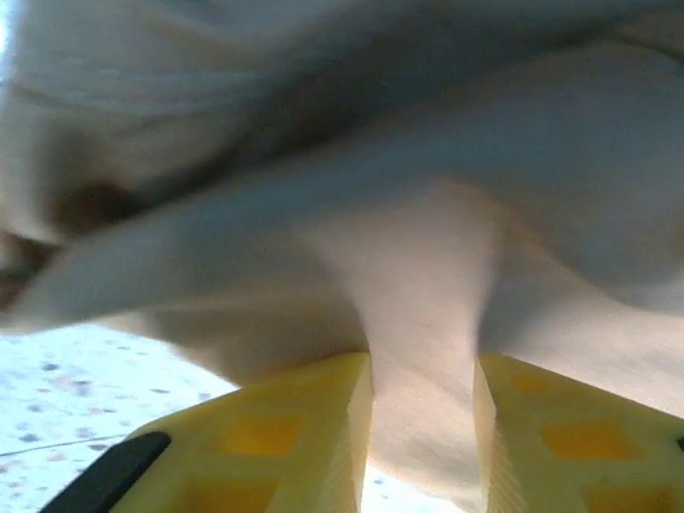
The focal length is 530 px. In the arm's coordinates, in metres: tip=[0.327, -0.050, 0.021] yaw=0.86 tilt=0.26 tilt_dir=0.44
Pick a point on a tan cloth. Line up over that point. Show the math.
Tan cloth: pixel (543, 136)
Where the gripper would land: (418, 367)
Gap right in the picture ≈ 0.018 m
Gap up in the picture ≈ 0.045 m
Picture right, in the arm's axes = (cos(yaw), sin(yaw)) = (cos(0.86), sin(0.86)) = (0.652, 0.758)
Picture up, in the arm's axes = (-sin(yaw), cos(yaw)) = (-0.758, 0.652)
Move = gap right * picture right + gap up * picture up = 0.018 * (0.652, 0.758) + 0.045 * (-0.758, 0.652) = (-0.022, 0.043) m
New position = tip + move = (0.327, -0.050) + (-0.022, 0.043) = (0.305, -0.007) m
Distance to move = sqrt((-0.022)^2 + 0.043^2) = 0.048 m
Already lined up (within 0.02 m)? 0.048 >= 0.02, so no
